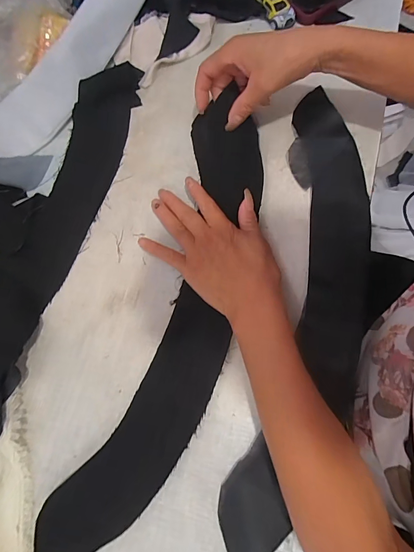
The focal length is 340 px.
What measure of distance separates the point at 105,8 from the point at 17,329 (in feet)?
1.29

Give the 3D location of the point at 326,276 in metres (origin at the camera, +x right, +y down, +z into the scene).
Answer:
(0.185, -0.002, 0.532)

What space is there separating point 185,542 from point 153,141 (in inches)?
15.57

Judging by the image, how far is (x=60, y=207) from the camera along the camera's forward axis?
0.39m

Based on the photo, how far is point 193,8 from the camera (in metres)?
0.40

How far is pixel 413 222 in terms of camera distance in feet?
2.34

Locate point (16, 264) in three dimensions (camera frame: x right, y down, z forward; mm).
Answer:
(-199, -14, 357)

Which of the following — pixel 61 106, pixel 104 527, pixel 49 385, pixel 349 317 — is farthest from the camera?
pixel 349 317

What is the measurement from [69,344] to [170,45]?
0.38 m

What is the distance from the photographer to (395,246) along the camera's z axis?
28.37 inches

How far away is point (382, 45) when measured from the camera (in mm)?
286

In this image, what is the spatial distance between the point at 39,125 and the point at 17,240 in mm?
143

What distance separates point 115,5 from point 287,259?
0.38m

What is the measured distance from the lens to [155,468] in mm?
321

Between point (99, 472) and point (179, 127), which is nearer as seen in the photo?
point (99, 472)

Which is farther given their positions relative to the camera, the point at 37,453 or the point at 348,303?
the point at 348,303

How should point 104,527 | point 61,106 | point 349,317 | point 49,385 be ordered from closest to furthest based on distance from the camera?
point 104,527 < point 49,385 < point 61,106 < point 349,317

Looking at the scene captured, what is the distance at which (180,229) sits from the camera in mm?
349

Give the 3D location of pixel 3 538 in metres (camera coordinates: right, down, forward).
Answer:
(-0.177, 0.225, 0.324)

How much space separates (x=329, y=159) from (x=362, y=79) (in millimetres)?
82

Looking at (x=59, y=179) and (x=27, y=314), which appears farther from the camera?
(x=59, y=179)

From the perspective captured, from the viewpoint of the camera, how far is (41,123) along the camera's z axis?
387 mm

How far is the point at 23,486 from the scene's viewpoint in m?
0.33
